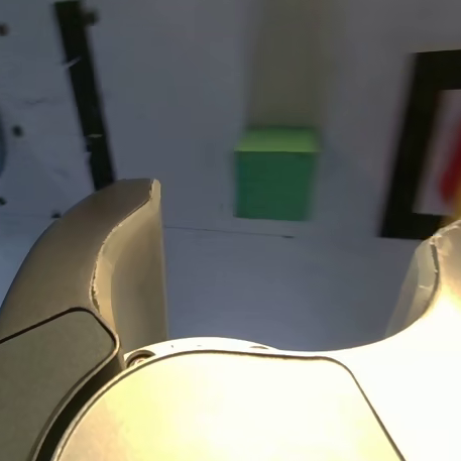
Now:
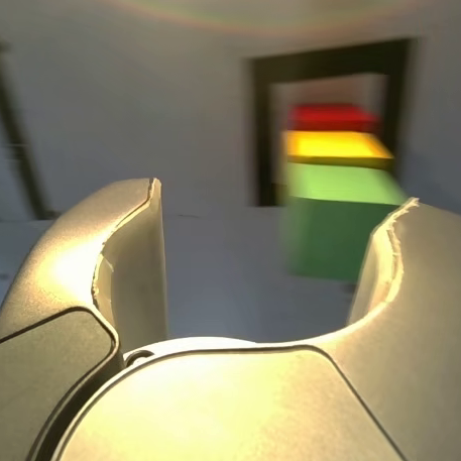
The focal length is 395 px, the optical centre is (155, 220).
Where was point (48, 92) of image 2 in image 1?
[142, 76]
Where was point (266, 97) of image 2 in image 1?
[431, 105]
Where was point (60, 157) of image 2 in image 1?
[144, 155]
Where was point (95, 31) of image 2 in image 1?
[214, 4]
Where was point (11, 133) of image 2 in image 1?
[89, 121]
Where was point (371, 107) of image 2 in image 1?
out of view
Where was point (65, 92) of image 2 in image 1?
[162, 78]
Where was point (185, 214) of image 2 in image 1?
[287, 235]
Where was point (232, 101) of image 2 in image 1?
[381, 106]
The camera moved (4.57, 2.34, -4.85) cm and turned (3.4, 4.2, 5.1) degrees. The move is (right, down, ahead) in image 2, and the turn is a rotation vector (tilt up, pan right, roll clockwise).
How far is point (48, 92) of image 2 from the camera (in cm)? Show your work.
Match in image 1: (142, 76)
Lens distortion: small
With the camera's turn undone = (142, 76) rotated by (-3.4, -4.2, -5.1) degrees = (102, 104)
Shift in x = 102 - 48 = 54 px
Pixels from centre = 102 - 155 = -53 px
Depth = (focal length · move right - pixels from centre · move ahead) / shift = (395 · 4.57 - (-53) · (-4.85)) / 54 = (1805.15 - 257.05) / 54 = 1548.1 / 54 = 28.7 cm
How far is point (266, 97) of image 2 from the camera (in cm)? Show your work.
Match in image 1: (431, 105)
Lens distortion: small
With the camera's turn undone = (431, 105) rotated by (-3.4, -4.2, -5.1) degrees = (377, 113)
Shift in x = 377 - 266 = 111 px
Pixels from centre = 377 - 155 = 222 px
Depth = (focal length · move right - pixels from centre · move ahead) / shift = (395 · 4.57 - 222 · (-4.85)) / 111 = (1805.15 - (-1076.7)) / 111 = 2881.85 / 111 = 26.0 cm
